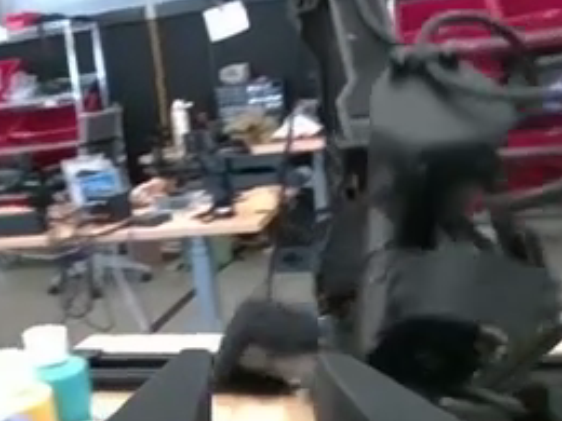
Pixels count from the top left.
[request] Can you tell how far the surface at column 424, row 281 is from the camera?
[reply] Around 0.31 metres.
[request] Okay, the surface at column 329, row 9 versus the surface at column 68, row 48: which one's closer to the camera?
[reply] The surface at column 329, row 9.
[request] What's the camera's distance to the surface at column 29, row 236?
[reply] The surface at column 29, row 236 sits about 2.22 metres away.
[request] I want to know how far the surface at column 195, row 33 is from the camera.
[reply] Estimated at 4.58 metres.
